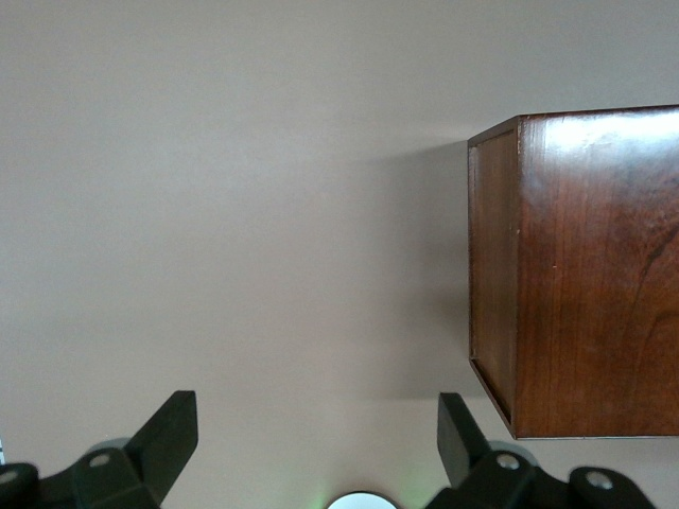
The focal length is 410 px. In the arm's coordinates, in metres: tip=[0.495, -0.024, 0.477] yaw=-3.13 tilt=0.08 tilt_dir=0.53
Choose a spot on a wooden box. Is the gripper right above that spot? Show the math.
Wooden box: pixel (574, 191)
Spot straight below the gripper: (358, 259)
Error right in the image ≈ 0.221 m
Error up in the image ≈ 0.093 m
Image right, in the arm's axes = (cos(yaw), sin(yaw)) = (cos(-3.13), sin(-3.13)) = (-1.000, -0.012)
Image up, in the arm's axes = (-sin(yaw), cos(yaw)) = (0.012, -1.000)
Move = error right × image right + error up × image up = 0.221 × (-1.000, -0.012) + 0.093 × (0.012, -1.000) = (-0.220, -0.096) m
Target = tip + move = (0.495, -0.024) + (-0.220, -0.096) = (0.275, -0.120) m
Distance to move = √((-0.220)² + (-0.096)²) = 0.240 m
Lined up (within 0.02 m)? 0.240 ≥ 0.02, so no
